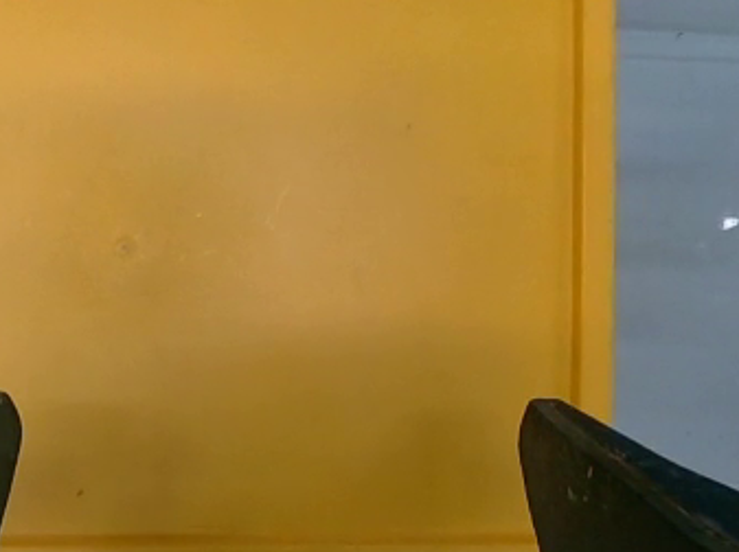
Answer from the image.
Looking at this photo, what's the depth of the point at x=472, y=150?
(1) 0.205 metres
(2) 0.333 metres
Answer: 1
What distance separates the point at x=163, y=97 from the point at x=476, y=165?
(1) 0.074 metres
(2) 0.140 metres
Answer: 1
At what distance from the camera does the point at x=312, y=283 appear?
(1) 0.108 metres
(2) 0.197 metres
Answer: 2
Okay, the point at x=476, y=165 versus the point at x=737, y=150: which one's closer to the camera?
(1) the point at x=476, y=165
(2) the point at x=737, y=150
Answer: 1
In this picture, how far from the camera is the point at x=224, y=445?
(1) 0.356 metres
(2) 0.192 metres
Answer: 2
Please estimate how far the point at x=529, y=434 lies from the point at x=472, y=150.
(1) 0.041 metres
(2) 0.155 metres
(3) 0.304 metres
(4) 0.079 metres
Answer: 4
